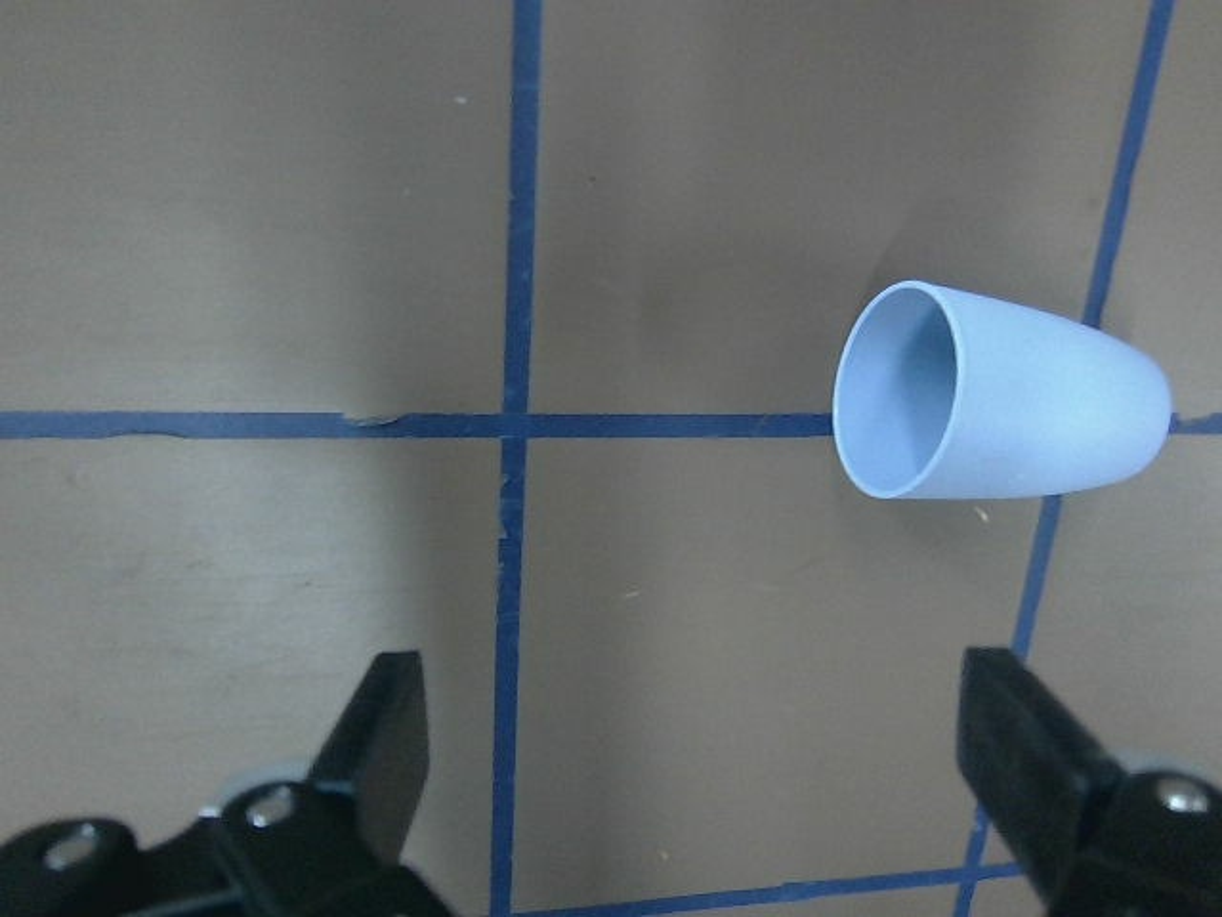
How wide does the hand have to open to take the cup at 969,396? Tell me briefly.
Around 7.0 centimeters across.

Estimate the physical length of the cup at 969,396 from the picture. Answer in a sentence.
It's 12.1 centimeters long.

